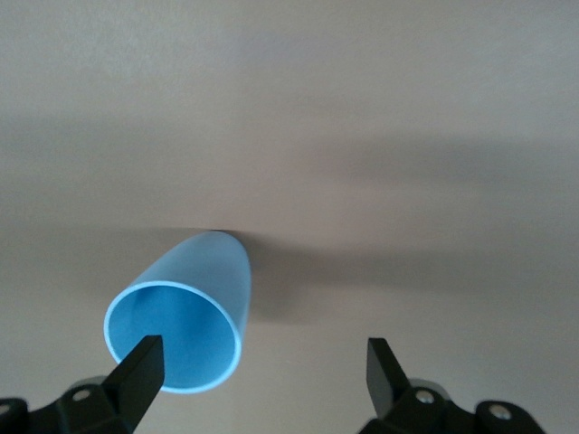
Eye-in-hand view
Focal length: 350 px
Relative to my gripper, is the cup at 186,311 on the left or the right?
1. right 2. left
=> 2. left
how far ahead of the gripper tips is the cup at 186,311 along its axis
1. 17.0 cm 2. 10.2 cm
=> 2. 10.2 cm
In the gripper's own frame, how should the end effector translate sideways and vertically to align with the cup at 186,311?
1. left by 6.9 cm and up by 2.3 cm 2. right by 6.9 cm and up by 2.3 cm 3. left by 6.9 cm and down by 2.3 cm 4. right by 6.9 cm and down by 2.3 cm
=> 3. left by 6.9 cm and down by 2.3 cm
